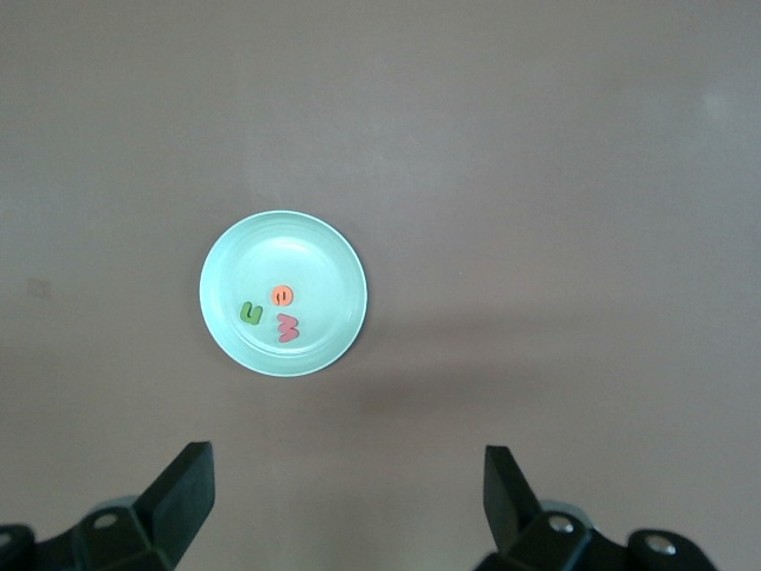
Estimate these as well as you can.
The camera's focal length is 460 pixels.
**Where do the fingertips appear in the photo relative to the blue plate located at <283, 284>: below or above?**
Below.

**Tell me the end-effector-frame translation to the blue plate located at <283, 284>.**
Left: 10.7 cm, up: 1.6 cm and forward: 40.4 cm.

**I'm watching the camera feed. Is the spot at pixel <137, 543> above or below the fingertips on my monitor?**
Below.

